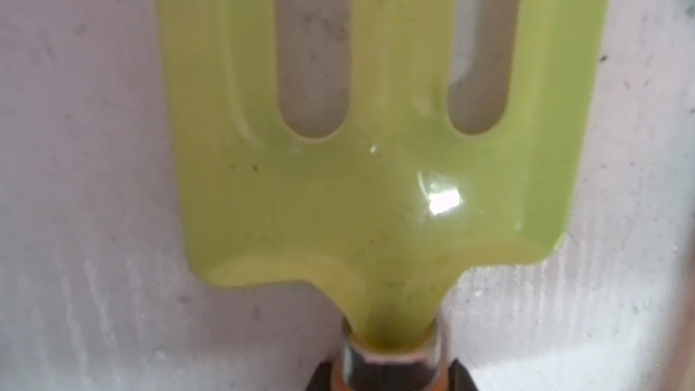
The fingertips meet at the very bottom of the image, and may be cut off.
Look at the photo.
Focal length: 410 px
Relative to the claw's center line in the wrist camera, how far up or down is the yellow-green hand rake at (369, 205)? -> 4.7cm up
